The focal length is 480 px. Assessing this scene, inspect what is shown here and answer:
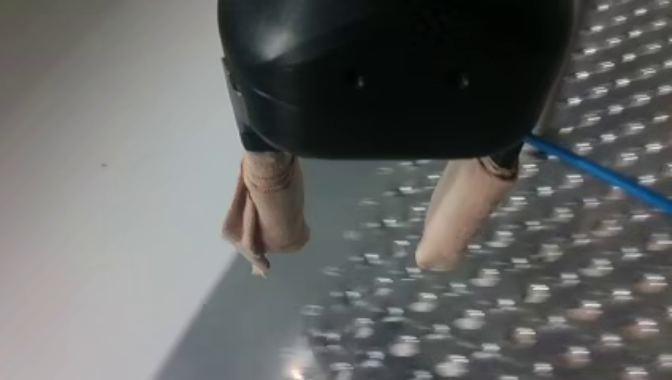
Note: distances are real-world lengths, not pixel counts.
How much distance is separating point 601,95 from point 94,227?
275 mm

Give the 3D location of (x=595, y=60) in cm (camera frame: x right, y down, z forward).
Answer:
(13.9, -7.9, 26.6)

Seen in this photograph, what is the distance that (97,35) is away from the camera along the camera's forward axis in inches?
14.15

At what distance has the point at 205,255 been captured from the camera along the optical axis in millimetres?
236

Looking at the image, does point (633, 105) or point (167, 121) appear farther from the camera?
point (167, 121)

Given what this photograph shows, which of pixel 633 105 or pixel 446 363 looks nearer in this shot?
pixel 446 363

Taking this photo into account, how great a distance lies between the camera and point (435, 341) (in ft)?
0.640

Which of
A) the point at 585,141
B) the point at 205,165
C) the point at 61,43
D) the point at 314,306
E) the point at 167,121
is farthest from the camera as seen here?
the point at 61,43

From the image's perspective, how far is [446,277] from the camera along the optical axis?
209 millimetres

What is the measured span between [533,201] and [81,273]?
222 millimetres

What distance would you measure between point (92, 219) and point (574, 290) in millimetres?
239

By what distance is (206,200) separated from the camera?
0.835 feet

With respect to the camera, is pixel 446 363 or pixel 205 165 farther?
pixel 205 165

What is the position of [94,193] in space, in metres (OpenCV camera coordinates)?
(-0.138, -0.006, 0.270)

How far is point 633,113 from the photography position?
242 mm

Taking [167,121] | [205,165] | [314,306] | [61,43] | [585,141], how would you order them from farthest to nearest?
[61,43], [167,121], [205,165], [585,141], [314,306]

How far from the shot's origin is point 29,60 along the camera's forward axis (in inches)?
13.99

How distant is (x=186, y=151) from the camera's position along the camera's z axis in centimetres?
27.8

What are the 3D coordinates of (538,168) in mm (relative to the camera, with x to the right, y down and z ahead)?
(95, -18, 233)

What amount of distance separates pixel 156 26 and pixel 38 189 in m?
0.148

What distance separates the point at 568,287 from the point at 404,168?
0.093 meters

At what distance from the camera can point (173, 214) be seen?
25.3 cm

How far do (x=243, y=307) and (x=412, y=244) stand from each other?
82mm
